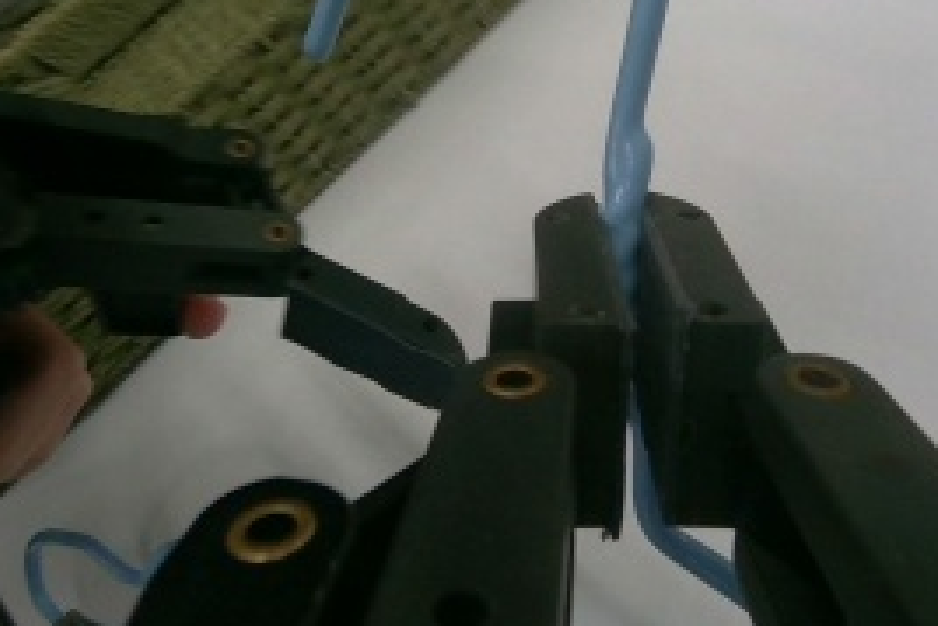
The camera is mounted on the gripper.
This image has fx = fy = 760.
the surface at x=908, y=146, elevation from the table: 0.0 inches
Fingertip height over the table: 4.4 inches
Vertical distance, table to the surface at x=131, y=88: 3.3 inches
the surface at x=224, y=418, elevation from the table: 0.0 inches
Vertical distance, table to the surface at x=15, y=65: 4.4 inches
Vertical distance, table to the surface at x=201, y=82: 2.7 inches
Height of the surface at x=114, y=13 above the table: 4.2 inches
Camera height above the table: 7.9 inches
